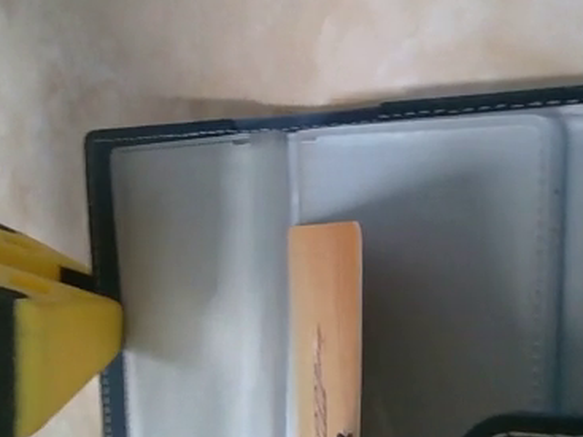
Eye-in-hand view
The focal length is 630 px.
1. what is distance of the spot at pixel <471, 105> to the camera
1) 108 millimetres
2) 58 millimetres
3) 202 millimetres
1) 108 millimetres
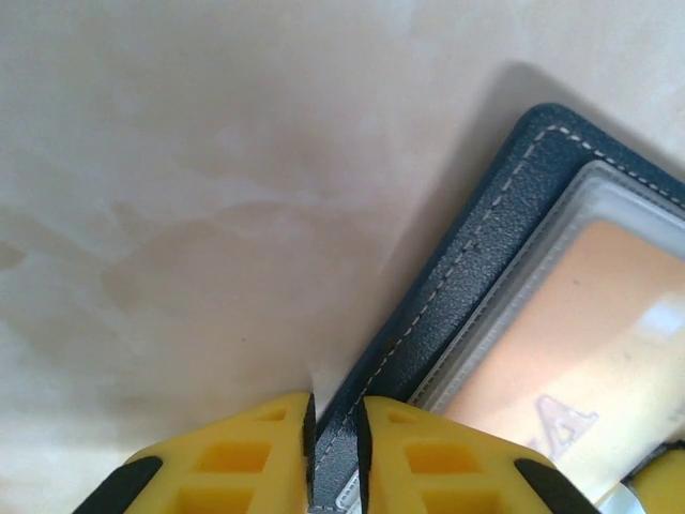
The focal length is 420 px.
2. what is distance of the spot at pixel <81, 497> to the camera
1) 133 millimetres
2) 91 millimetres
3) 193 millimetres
2) 91 millimetres
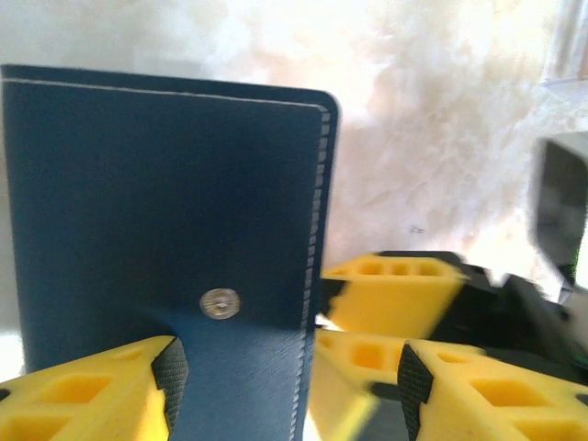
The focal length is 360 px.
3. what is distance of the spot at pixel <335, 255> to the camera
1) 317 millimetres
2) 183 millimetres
2) 183 millimetres
